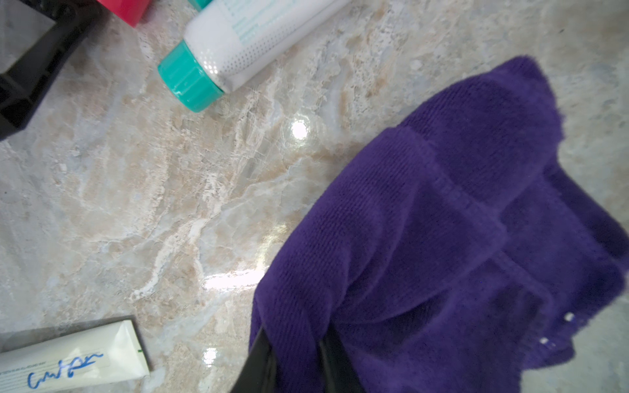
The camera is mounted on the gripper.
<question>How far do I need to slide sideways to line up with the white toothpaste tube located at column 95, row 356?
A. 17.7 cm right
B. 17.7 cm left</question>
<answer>B</answer>
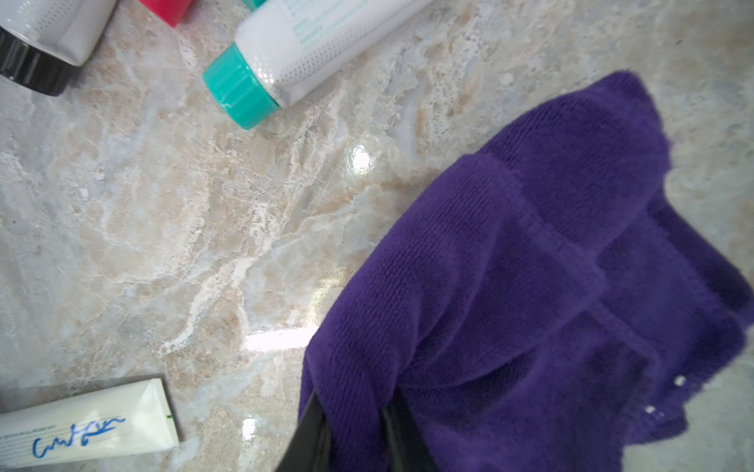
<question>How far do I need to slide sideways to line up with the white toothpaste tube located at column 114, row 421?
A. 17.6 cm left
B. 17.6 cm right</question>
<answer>A</answer>
